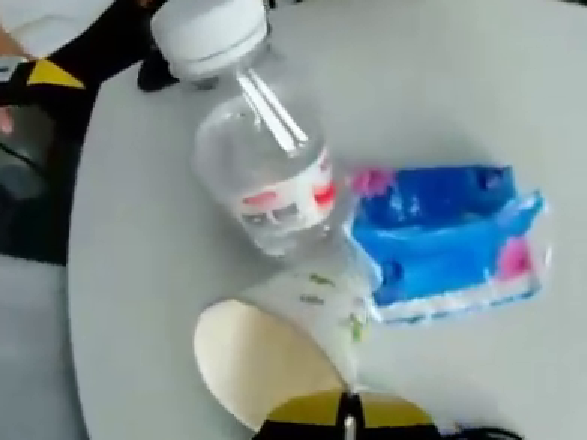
From the camera, how far is the blue tissue packet near (451, 239)?
6.9 inches.
Please tell me the depth of the spot at (123, 359) as seen from the camera.
8.5 inches.
Do you think the cup near (278, 346) or the spot at (514, 239) is closer to the camera?
The cup near (278, 346).
